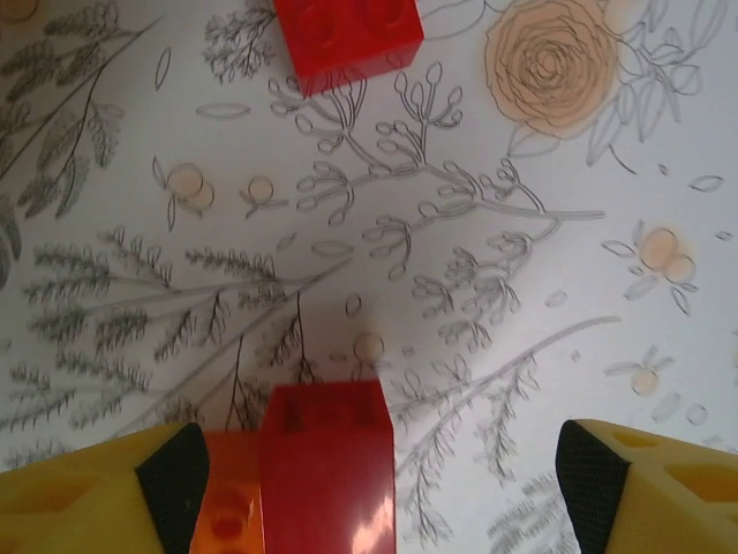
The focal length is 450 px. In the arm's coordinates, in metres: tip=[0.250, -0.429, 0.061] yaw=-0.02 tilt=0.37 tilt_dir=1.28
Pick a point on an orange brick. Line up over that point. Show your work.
Orange brick: pixel (228, 508)
Where the gripper would land: (375, 418)
Error right in the picture ≈ -0.035 m
Error up in the picture ≈ -0.021 m
Picture right, in the arm's axes = (cos(yaw), sin(yaw)) = (cos(-0.02), sin(-0.02)) = (1.000, -0.020)
Picture up, in the arm's axes = (-sin(yaw), cos(yaw)) = (0.020, 1.000)
Move = error right × picture right + error up × picture up = -0.035 × (1.000, -0.020) + (-0.021) × (0.020, 1.000) = (-0.035, -0.020) m
New position = tip + move = (0.250, -0.429) + (-0.035, -0.020) = (0.215, -0.449) m
Length of the move = √((-0.035)² + (-0.020)²) = 0.040 m
Lined up before the move (within 0.02 m)? 0.040 ≥ 0.02, so no
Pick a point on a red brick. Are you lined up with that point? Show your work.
Red brick: pixel (329, 462)
Where the gripper would land: (375, 418)
Error right in the picture ≈ -0.011 m
Error up in the picture ≈ -0.008 m
Picture right, in the arm's axes = (cos(yaw), sin(yaw)) = (cos(-0.02), sin(-0.02)) = (1.000, -0.020)
Picture up, in the arm's axes = (-sin(yaw), cos(yaw)) = (0.020, 1.000)
Move = error right × picture right + error up × picture up = -0.011 × (1.000, -0.020) + (-0.008) × (0.020, 1.000) = (-0.011, -0.008) m
New position = tip + move = (0.250, -0.429) + (-0.011, -0.008) = (0.239, -0.437) m
Length of the move = √((-0.011)² + (-0.008)²) = 0.014 m
Lined up (within 0.02 m)? 0.014 < 0.02, so yes
